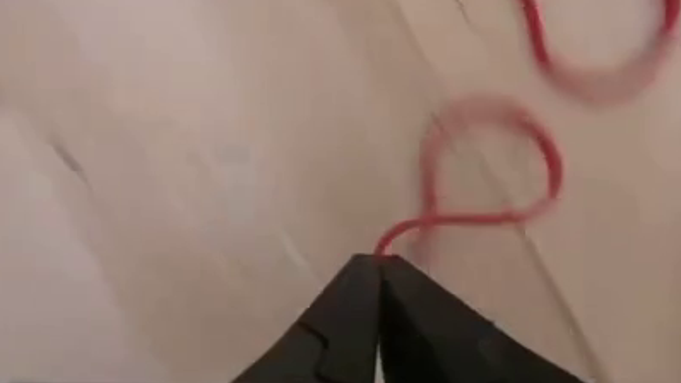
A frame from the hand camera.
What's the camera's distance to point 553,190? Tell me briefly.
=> Maybe 13 centimetres.
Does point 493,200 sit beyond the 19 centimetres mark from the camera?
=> No
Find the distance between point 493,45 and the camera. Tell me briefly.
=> Roughly 13 centimetres from the viewpoint.
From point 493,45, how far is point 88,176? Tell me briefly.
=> Straight line: 10 centimetres.
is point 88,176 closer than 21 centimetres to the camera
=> Yes
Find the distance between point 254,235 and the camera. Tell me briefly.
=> Close to 13 centimetres.
